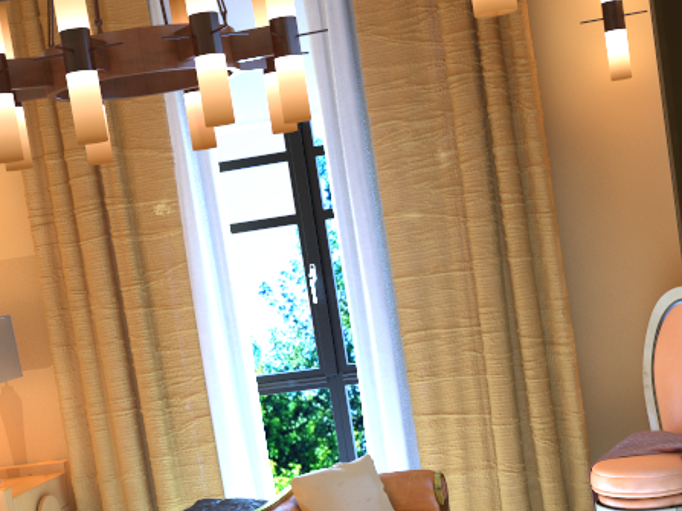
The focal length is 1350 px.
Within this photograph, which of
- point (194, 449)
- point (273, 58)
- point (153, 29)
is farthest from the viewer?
point (194, 449)

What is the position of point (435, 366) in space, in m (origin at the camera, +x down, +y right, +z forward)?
(0.49, 0.42, 5.98)

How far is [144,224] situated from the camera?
246 inches

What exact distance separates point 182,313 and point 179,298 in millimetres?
71

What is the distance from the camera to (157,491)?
6.23 meters

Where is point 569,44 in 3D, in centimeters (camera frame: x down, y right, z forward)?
(-90, 99, 590)

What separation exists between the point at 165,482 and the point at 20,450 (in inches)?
34.4

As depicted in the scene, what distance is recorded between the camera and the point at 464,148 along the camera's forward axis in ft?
19.1

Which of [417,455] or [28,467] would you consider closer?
[417,455]

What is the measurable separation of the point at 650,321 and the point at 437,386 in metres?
0.97

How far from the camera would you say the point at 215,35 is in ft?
12.9

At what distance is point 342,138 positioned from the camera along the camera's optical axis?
5994mm

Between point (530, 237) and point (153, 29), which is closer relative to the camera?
point (153, 29)

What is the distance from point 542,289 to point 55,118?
2.35 m

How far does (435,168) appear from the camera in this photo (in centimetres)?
592

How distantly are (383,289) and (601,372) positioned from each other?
1033 millimetres

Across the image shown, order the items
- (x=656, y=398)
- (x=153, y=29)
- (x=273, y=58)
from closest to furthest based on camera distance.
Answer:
(x=153, y=29)
(x=273, y=58)
(x=656, y=398)

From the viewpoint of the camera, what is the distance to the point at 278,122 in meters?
4.57

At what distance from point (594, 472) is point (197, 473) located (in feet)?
6.23

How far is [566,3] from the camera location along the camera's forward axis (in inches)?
232

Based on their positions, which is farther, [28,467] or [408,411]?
[28,467]

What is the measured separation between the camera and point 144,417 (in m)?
6.24

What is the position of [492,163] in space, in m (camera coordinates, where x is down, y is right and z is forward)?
(-0.39, 0.65, 5.86)
